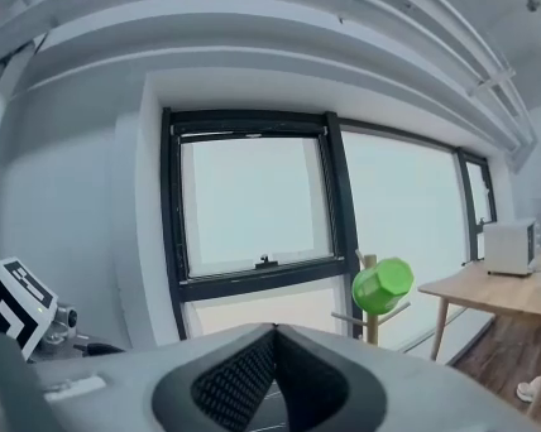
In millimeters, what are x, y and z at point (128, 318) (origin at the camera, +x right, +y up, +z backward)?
(-462, -323, -480)

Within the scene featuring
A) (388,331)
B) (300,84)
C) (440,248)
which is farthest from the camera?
(440,248)

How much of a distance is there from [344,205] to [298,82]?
66.3 cm

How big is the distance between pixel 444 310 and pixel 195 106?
1676mm

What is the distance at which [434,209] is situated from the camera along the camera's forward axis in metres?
1.345

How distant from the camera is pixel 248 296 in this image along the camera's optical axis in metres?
0.916

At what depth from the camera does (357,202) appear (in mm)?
1127

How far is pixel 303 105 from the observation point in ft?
3.276

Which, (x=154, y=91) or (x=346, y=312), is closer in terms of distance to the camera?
(x=154, y=91)

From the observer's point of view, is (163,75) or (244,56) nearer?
(163,75)

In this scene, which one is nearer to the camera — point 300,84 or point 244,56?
point 244,56

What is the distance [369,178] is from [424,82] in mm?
848

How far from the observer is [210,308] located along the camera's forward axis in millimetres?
862

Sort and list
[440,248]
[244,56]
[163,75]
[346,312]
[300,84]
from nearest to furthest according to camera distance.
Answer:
[163,75], [244,56], [300,84], [346,312], [440,248]

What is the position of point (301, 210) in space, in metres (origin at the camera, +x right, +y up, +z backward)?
(0.174, 0.033, -1.060)

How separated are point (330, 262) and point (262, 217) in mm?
444

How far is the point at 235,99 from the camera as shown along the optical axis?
2.906 feet

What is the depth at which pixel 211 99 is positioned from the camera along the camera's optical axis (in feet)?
2.802

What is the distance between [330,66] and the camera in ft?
2.642

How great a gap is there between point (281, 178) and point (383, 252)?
0.832 m

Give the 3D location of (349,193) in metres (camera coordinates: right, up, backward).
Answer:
(0.438, 0.127, -1.006)

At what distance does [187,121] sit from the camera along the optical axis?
893mm

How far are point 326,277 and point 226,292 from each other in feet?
1.743
